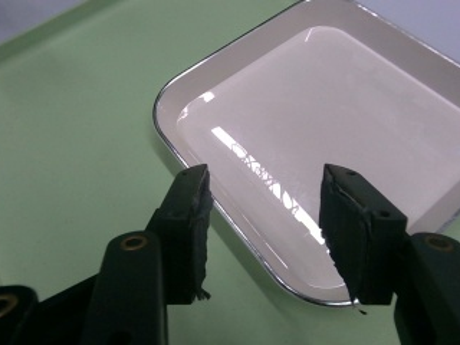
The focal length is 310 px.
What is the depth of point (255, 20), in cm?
22.7
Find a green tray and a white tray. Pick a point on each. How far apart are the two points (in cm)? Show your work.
Green tray: pixel (56, 166), depth ≈ 18.8 cm
White tray: pixel (325, 89), depth ≈ 19.2 cm
Offset in the image plane ≈ 17.0 cm
Depth offset = 19.2 − 18.8 = 0.4 cm
Total distance = √(offset in the image plane² + depth offset²) = √(17.0² + 0.4²) = 17.0 cm
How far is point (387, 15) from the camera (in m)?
0.222
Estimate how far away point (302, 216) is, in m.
0.159
